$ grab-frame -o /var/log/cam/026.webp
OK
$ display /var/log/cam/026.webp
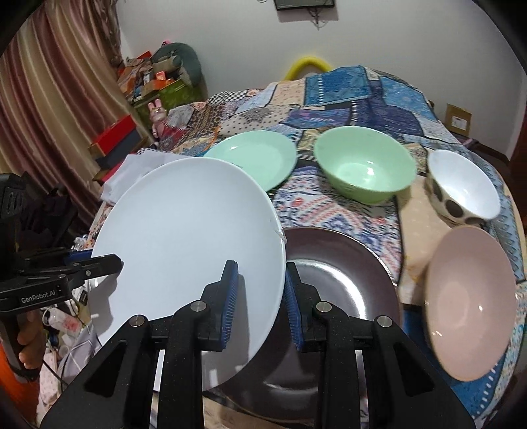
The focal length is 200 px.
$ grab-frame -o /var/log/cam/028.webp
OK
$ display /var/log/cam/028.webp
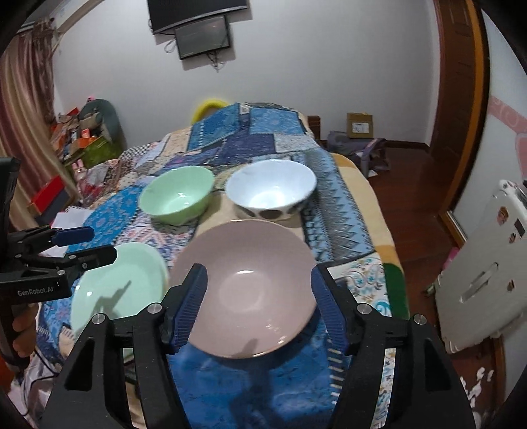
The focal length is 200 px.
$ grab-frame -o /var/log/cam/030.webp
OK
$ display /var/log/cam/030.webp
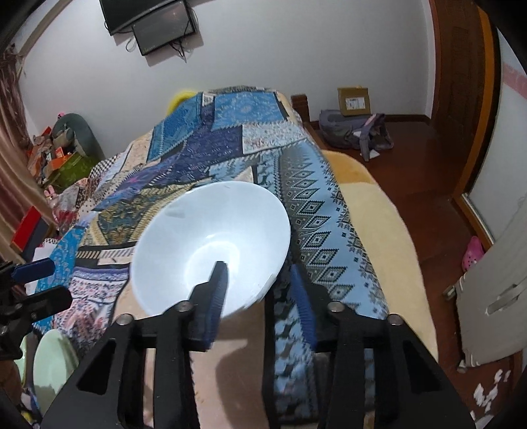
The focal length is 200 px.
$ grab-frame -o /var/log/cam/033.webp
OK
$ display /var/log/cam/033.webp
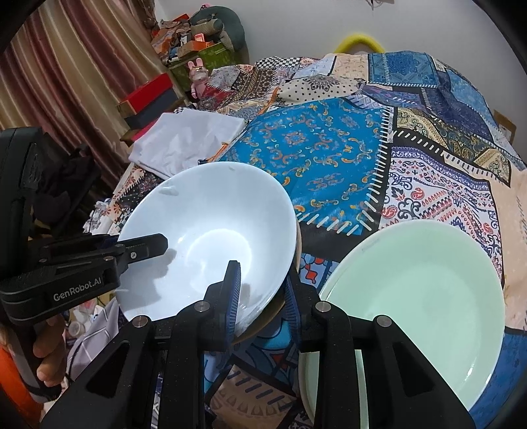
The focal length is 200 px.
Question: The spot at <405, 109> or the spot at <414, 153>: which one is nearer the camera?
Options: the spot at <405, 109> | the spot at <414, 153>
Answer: the spot at <414, 153>

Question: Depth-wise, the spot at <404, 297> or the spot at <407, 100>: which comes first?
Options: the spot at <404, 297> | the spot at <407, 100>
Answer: the spot at <404, 297>

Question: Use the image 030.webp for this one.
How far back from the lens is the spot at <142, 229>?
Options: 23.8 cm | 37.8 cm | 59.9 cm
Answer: 23.8 cm

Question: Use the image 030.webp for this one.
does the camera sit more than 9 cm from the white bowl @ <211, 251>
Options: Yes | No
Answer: Yes

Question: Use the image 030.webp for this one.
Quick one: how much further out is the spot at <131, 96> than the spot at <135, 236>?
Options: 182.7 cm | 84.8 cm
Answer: 84.8 cm

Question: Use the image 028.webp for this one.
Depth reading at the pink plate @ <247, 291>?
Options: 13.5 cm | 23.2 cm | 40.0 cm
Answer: 23.2 cm

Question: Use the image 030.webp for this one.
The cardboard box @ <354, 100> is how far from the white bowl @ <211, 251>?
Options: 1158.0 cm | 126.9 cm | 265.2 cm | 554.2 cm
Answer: 126.9 cm

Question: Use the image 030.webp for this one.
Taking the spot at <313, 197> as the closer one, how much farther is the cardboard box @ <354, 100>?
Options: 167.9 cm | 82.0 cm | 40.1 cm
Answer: 82.0 cm

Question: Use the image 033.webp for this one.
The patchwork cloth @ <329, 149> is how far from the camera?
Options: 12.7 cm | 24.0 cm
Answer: 24.0 cm

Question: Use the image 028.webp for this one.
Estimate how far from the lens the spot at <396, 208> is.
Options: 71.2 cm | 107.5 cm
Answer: 107.5 cm

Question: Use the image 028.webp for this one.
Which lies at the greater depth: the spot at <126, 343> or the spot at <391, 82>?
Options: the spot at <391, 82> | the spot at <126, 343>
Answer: the spot at <391, 82>

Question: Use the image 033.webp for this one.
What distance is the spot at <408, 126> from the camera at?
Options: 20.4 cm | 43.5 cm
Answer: 20.4 cm

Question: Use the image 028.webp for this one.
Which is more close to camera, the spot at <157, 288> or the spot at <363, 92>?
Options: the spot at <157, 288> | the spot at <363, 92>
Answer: the spot at <157, 288>

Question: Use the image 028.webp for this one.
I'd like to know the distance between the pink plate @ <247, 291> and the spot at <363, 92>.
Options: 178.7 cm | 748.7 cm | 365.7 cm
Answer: 178.7 cm

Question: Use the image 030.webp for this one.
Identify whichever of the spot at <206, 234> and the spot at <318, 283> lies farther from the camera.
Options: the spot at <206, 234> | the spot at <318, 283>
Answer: the spot at <206, 234>

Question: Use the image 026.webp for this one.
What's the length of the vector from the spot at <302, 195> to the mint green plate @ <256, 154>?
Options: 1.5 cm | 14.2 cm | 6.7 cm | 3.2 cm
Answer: 14.2 cm

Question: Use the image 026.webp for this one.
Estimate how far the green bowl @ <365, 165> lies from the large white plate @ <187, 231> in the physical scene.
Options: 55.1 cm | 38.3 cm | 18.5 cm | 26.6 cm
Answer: 26.6 cm

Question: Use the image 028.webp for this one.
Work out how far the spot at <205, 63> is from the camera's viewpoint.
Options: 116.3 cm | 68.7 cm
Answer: 116.3 cm

